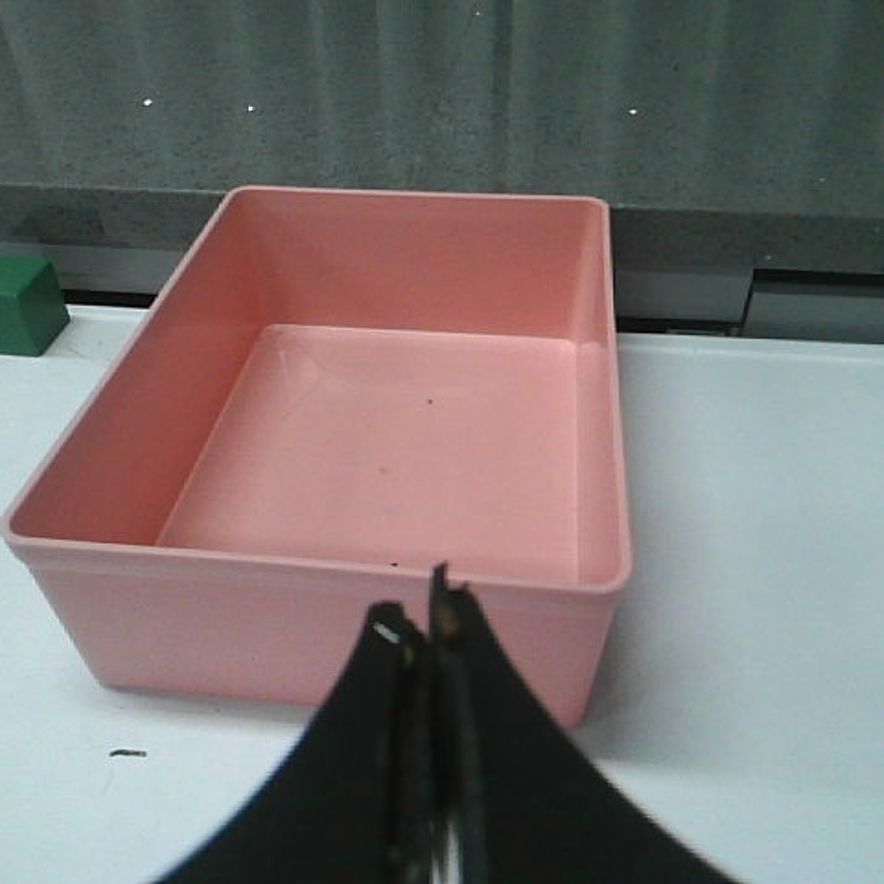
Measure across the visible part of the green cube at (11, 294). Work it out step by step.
True size ~ 6.6 cm
Edge pixels: (11, 256), (11, 354)
Size in the image = 354 - 256 = 98 px
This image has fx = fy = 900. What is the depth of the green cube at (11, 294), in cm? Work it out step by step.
Depth = focal length * true size / size in the image = 900 * 6.6 / 98 = 60.6 cm
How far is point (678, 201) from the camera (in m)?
0.569
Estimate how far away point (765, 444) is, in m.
0.529
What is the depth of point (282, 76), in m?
0.758
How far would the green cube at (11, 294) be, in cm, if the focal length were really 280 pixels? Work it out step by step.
Depth = focal length * true size / size in the image = 280 * 6.6 / 98 = 18.9 cm
